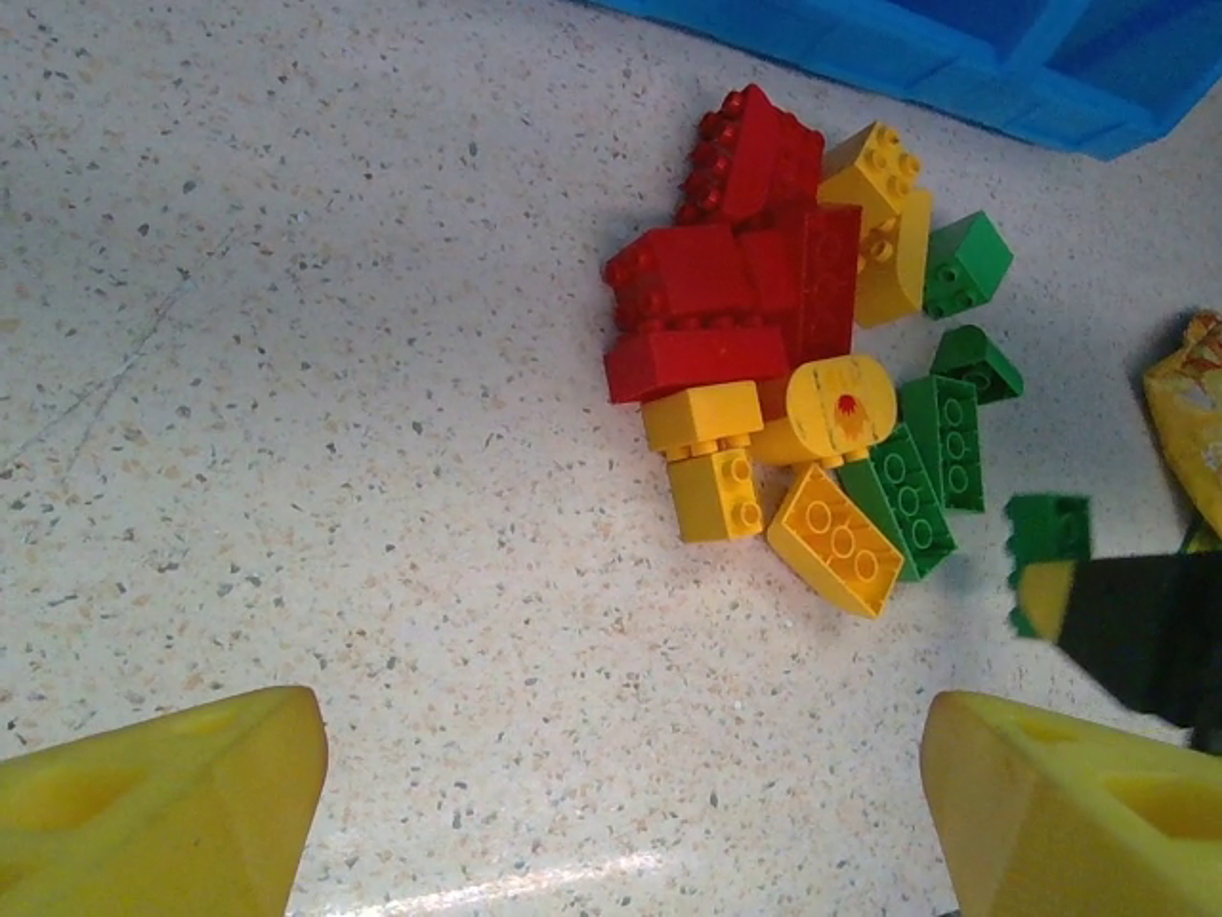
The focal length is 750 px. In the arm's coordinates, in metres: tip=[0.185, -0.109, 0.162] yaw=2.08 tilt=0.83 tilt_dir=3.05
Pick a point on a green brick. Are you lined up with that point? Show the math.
Green brick: at (1047, 526)
Going straight down, the gripper lands at: (354, 651)
Offset right in the picture: about 0.252 m
Offset up in the picture: about 0.046 m
Picture right, in the arm's axes = (cos(yaw), sin(yaw)) = (cos(2.08), sin(2.08)) = (-0.487, 0.873)
Picture up, in the arm's axes = (-sin(yaw), cos(yaw)) = (-0.873, -0.487)
Move = offset right * picture right + offset up * picture up = 0.252 * (-0.487, 0.873) + 0.046 * (-0.873, -0.487) = (-0.163, 0.198) m
Goal = tip + move = (0.185, -0.109) + (-0.163, 0.198) = (0.022, 0.089) m
Distance to move = sqrt((-0.163)^2 + 0.198^2) = 0.256 m
Lined up (within 0.02 m)? 0.256 >= 0.02, so no
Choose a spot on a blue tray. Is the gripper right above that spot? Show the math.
Blue tray: at (917, 48)
Going straight down, the gripper lands at: (354, 651)
Offset right in the picture: about 0.207 m
Offset up in the picture: about 0.252 m
Picture right, in the arm's axes = (cos(yaw), sin(yaw)) = (cos(2.08), sin(2.08)) = (-0.487, 0.873)
Picture up, in the arm's axes = (-sin(yaw), cos(yaw)) = (-0.873, -0.487)
Move = offset right * picture right + offset up * picture up = 0.207 * (-0.487, 0.873) + 0.252 * (-0.873, -0.487) = (-0.321, 0.058) m
Goal = tip + move = (0.185, -0.109) + (-0.321, 0.058) = (-0.136, -0.051) m
Distance to move = sqrt((-0.321)^2 + 0.058^2) = 0.326 m
Lined up (within 0.02 m)? 0.326 >= 0.02, so no
